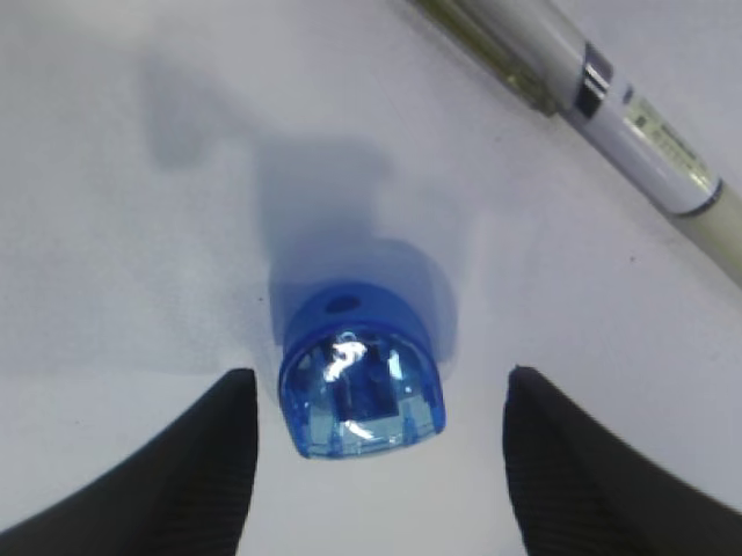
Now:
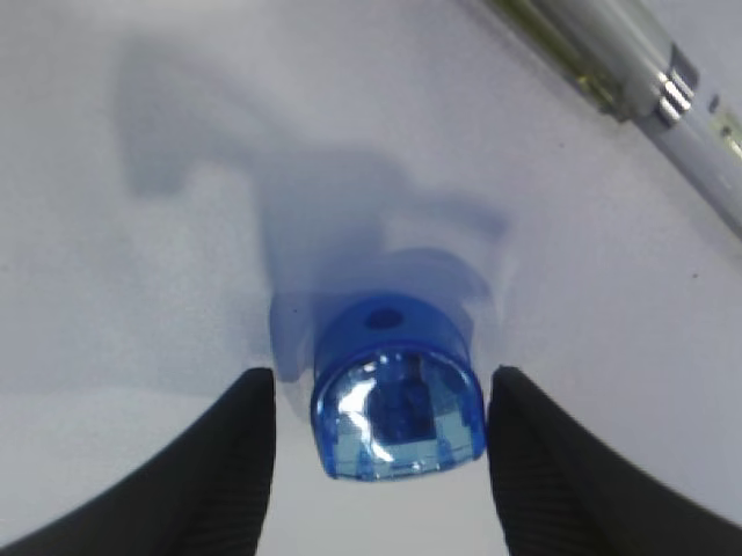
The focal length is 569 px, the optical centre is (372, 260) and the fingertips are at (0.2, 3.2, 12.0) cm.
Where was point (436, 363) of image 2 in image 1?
[394, 343]
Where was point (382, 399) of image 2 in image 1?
[347, 379]
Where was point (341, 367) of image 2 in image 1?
[303, 348]
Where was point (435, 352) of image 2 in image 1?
[391, 333]
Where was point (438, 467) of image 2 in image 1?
[404, 442]
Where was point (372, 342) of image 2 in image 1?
[332, 323]
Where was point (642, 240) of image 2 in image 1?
[582, 227]
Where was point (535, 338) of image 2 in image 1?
[497, 332]
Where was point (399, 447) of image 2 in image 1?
[366, 425]
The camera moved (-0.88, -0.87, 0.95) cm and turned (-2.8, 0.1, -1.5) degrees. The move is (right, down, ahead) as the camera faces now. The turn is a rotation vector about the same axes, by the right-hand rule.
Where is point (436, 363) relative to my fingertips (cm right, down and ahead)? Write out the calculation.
In image 1: (394, 343)
Lens distortion: small
Without the rotation = (394, 343) rotated by (2.8, -0.1, 1.5) degrees = (391, 315)
Shift in y = 315 - 363 = -48 px
Pixels from centre = 315 - 260 = 55 px
Depth = (focal length × move down - pixels from centre × move ahead) / shift = (569 × (-0.87) - 55 × 0.95) / (-48) = (-495.03 - 52.25) / (-48) = -547.28 / (-48) = 11.4 cm
Right of the camera = (x - centre x) × depth / focal length = (436 - 372) × 11.4 / 569 = 1.3 cm
Down from the camera = (y - centre y) × depth / focal length = (363 - 260) × 11.4 / 569 = 2.1 cm
From the fingertips = (right, down, depth) - fingertips = (1.3, 2.1, 11.4) - (0.2, 3.2, 12.0) = (1.1, -1.1, -0.6) cm
Is that point where the fingertips would close? maybe
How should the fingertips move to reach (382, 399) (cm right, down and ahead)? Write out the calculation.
In image 1: (347, 379)
Lens distortion: small
Without the rotation = (347, 379) rotated by (2.8, -0.1, 1.5) degrees = (344, 350)
Shift in y = 350 - 399 = -49 px
Pixels from centre = 350 - 260 = 90 px
Depth = (focal length × move down - pixels from centre × move ahead) / shift = (569 × (-0.87) - 90 × 0.95) / (-49) = (-495.03 - 85.5) / (-49) = -580.53 / (-49) = 11.8 cm
Right of the camera = (x - centre x) × depth / focal length = (382 - 372) × 11.8 / 569 = 0.2 cm
Down from the camera = (y - centre y) × depth / focal length = (399 - 260) × 11.8 / 569 = 2.9 cm
From the fingertips = (right, down, depth) - fingertips = (0.2, 2.9, 11.8) - (0.2, 3.2, 12.0) = (0.0, -0.3, -0.2) cm
Is that point where the fingertips would close? yes
